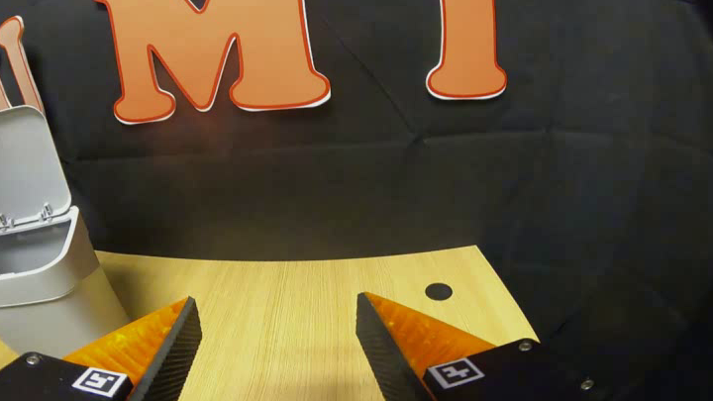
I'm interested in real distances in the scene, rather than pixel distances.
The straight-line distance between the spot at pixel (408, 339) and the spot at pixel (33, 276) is 0.418 m.
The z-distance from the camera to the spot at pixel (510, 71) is 0.501 m.
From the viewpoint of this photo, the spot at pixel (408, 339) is 0.111 m away.
